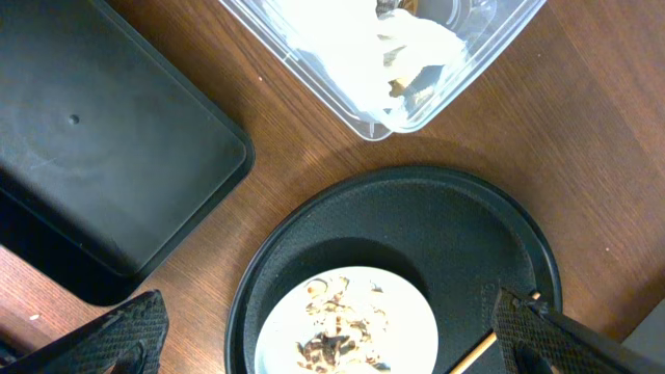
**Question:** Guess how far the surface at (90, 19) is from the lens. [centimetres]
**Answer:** 27.1 cm

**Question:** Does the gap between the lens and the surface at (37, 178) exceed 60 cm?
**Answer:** nope

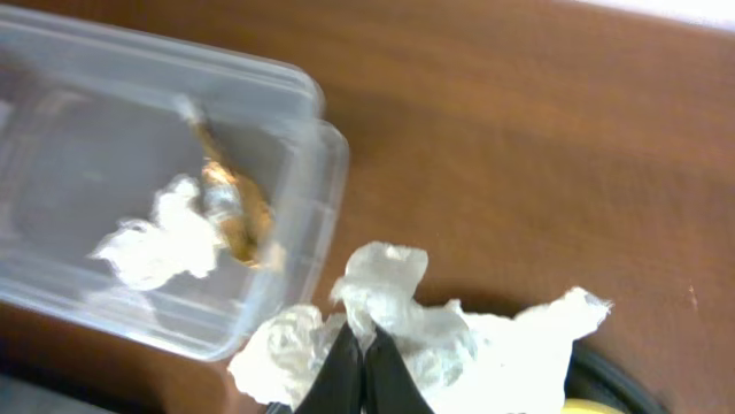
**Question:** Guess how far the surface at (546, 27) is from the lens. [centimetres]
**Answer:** 35.8 cm

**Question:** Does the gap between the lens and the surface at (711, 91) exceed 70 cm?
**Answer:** nope

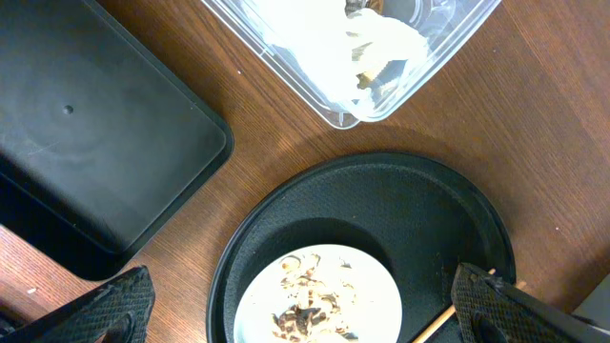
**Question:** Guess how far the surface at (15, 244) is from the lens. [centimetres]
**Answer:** 28.9 cm

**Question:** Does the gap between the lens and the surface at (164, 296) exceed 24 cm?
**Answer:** yep

